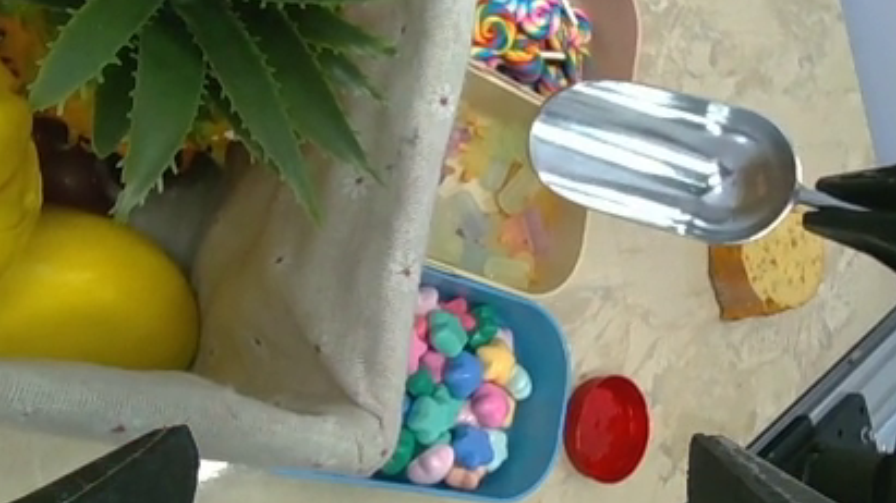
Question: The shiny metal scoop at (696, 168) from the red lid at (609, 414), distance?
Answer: Around 21.5 centimetres.

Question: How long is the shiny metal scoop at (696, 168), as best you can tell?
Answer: Roughly 12.7 centimetres.

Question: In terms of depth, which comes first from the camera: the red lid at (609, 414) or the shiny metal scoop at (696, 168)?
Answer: The shiny metal scoop, by the look of it.

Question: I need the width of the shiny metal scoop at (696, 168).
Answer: Maybe 5.7 centimetres.

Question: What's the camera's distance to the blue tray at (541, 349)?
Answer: 45.1 centimetres.

